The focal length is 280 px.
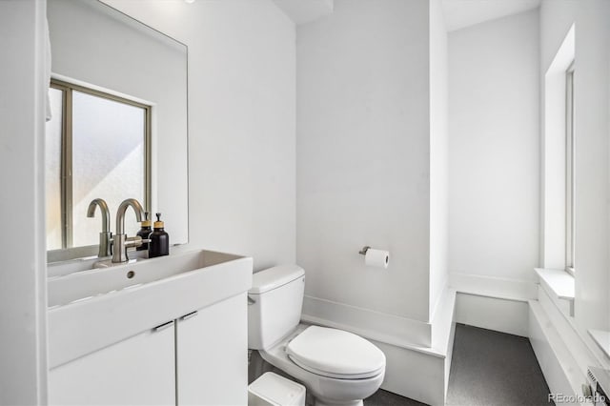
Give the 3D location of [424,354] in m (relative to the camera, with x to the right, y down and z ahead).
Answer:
(0.66, 0.83, 1.56)

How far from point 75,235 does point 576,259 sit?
7.34 ft

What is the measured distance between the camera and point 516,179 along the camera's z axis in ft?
7.98

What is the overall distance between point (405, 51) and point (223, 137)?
1.19m

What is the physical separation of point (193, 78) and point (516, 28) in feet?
8.71

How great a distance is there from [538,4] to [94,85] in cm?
310

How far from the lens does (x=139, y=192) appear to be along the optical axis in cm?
118

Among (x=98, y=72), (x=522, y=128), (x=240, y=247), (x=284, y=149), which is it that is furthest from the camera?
(x=522, y=128)

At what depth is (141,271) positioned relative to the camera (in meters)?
1.06

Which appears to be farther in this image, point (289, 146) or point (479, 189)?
point (479, 189)

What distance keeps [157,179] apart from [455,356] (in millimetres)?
2263

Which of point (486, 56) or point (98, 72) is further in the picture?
point (486, 56)

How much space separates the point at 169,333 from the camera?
851 millimetres

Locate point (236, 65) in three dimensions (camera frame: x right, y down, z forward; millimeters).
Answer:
(-384, -776, 1601)

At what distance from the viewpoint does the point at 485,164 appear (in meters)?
2.52

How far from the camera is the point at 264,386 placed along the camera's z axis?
1345mm

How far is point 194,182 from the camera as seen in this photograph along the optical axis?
138 cm

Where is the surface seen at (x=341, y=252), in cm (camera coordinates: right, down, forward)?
(25, 33, 193)

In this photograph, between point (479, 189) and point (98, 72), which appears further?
point (479, 189)

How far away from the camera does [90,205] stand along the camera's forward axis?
3.34 ft

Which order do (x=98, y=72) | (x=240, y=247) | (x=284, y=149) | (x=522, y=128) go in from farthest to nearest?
(x=522, y=128)
(x=284, y=149)
(x=240, y=247)
(x=98, y=72)

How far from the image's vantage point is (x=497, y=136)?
2.48 metres

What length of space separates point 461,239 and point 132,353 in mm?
2668
